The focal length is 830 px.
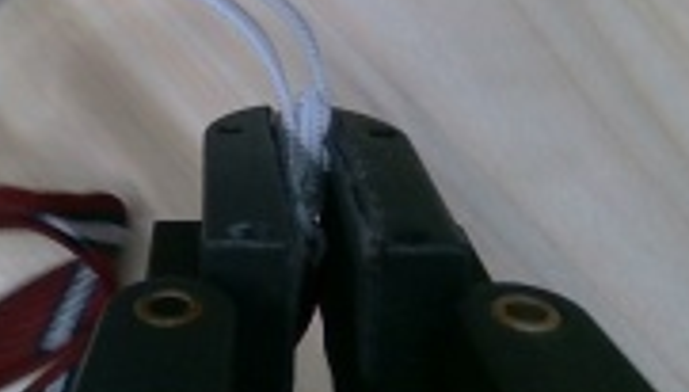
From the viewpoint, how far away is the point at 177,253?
8.6 cm

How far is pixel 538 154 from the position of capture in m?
0.158

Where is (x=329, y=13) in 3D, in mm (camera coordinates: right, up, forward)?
(-3, 34, 153)

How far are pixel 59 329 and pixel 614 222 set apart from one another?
0.101 metres

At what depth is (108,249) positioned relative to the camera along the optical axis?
0.143 m

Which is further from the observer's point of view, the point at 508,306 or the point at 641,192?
the point at 641,192

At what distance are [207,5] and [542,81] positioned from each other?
0.063 m

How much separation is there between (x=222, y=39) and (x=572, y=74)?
6.5 cm

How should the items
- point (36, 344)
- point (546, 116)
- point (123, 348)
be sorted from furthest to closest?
point (546, 116), point (36, 344), point (123, 348)

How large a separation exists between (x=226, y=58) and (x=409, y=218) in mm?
79

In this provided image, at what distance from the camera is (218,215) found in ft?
0.262

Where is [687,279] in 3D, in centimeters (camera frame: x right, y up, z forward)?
(6.0, -1.4, 16.1)

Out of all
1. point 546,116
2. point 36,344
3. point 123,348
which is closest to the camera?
point 123,348

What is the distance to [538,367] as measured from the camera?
0.067 m

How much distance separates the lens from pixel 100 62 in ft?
0.476

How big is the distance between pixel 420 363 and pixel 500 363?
0.013 meters

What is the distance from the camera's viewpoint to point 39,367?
0.456 ft

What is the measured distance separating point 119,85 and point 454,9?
0.064 m

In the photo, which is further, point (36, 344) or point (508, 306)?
point (36, 344)

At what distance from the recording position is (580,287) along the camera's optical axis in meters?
0.158

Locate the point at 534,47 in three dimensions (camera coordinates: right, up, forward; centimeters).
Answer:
(3.5, 2.8, 15.9)

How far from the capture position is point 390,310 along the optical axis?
0.077 metres
